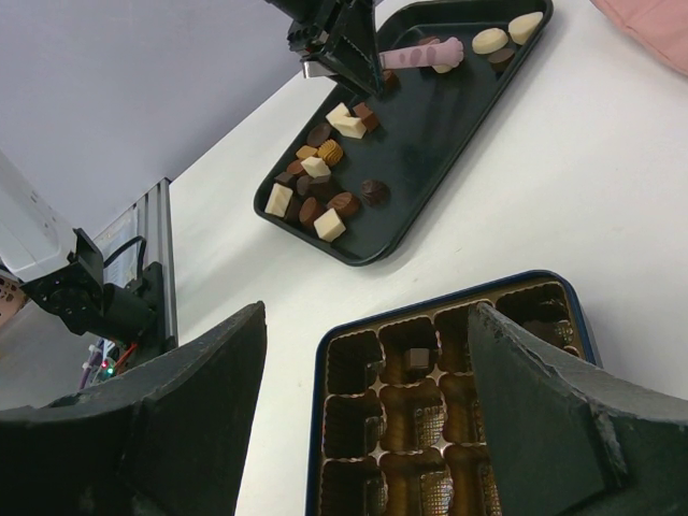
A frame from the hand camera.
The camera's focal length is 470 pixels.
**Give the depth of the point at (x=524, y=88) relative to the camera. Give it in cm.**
43.9 centimeters

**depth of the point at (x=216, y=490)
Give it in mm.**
101 millimeters

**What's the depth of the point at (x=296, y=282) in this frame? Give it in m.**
0.488 meters

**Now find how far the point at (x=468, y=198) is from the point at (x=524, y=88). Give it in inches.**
5.1 inches

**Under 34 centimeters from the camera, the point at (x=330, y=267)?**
nope

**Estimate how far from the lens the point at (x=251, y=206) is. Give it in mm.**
613 millimeters

